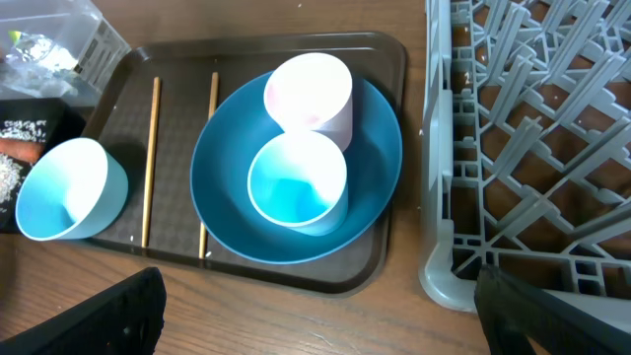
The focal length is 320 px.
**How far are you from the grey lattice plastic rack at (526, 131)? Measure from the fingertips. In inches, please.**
About 8.7 in.

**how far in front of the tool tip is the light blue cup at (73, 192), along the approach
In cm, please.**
About 27.6 cm.

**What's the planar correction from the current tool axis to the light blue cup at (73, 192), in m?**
Left 0.299 m and down 0.112 m.

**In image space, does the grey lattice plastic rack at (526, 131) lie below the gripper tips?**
No.

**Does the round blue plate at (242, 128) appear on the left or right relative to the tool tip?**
Left.

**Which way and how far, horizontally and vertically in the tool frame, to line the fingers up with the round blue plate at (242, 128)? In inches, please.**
Left 3.1 in and down 1.0 in.

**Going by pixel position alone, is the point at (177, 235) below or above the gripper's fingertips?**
Above.

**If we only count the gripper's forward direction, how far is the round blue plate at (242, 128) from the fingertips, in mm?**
About 264 mm.

